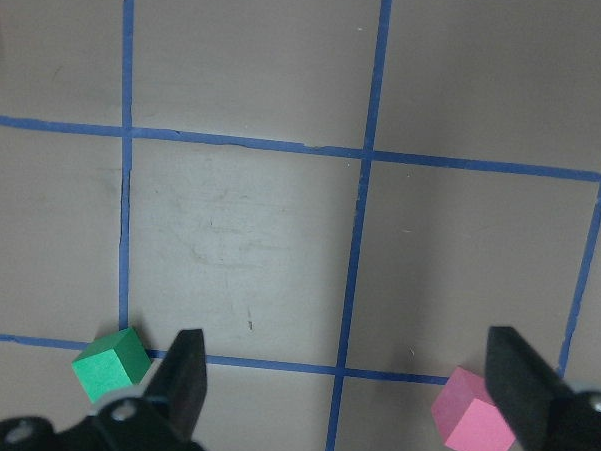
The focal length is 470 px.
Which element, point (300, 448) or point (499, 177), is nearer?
point (499, 177)

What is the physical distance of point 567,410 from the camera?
10.1cm

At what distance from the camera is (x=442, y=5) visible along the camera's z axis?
0.43 m

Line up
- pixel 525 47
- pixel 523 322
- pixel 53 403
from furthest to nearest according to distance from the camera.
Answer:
pixel 53 403 > pixel 523 322 > pixel 525 47

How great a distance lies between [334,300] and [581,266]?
259 mm

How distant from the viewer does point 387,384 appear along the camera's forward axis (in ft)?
1.69

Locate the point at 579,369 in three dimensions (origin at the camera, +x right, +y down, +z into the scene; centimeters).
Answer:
(30.4, 15.7, 50.2)

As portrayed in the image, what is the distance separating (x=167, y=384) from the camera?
0.11 meters

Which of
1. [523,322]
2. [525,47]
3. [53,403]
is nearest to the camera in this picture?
[525,47]

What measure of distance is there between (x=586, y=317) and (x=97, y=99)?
0.55m

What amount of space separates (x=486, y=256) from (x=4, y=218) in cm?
49.9

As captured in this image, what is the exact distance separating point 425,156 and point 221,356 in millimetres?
303

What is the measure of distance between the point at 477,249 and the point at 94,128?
404 millimetres

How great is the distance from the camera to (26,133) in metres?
0.47

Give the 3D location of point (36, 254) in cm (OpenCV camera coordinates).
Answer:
(-27.6, 3.0, 49.5)

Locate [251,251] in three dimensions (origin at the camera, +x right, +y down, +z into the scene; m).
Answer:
(-0.051, 0.027, 0.487)

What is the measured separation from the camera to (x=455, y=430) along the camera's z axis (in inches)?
17.98

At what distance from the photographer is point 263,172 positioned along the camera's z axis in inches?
18.46

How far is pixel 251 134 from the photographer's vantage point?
46.2 centimetres

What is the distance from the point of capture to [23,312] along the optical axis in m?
0.51

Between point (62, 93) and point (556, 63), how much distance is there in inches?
18.75

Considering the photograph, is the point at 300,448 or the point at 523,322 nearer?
the point at 523,322

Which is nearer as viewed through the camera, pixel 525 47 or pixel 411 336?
pixel 525 47
